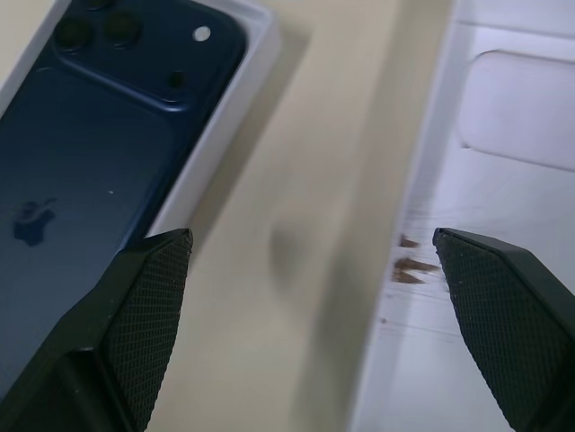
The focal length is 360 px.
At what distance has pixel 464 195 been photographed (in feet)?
0.422

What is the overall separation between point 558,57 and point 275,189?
120 mm

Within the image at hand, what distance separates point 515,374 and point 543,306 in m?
0.015

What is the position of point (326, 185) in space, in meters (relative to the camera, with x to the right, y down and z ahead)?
(0.017, -0.012, 0.139)

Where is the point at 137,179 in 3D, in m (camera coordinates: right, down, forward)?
(-0.055, -0.013, 0.133)

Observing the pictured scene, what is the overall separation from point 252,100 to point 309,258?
69 millimetres

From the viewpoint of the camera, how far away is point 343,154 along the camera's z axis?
14.0 centimetres

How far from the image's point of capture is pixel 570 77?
0.432 ft

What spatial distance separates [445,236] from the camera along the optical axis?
0.097 metres

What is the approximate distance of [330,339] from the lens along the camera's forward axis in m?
0.127

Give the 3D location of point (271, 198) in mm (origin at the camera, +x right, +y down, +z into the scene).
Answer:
(-4, -7, 140)

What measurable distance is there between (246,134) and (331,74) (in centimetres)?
4.3

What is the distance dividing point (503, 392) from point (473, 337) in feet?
0.042

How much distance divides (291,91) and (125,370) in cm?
11.9

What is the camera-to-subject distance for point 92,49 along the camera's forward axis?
140mm

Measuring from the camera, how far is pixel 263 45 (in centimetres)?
14.5

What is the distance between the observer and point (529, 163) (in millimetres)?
128

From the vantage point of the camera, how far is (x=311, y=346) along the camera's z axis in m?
0.127
